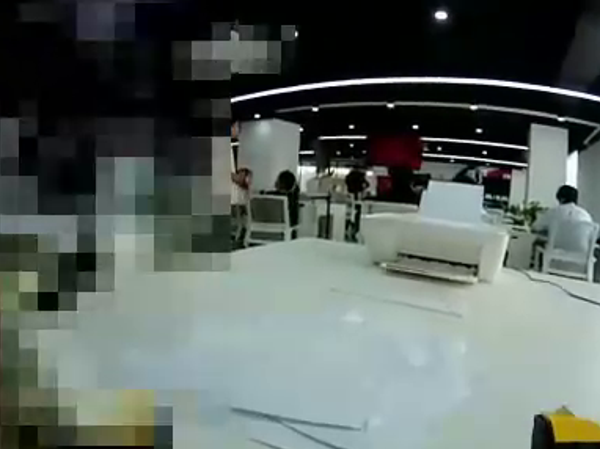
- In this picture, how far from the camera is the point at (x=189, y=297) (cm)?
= 61.3
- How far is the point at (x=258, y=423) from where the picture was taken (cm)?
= 26.4
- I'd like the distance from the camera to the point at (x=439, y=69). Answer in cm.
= 366.1
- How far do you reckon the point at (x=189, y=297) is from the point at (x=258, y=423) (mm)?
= 394
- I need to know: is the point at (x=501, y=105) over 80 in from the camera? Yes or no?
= yes
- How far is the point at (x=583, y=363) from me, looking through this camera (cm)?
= 32.0
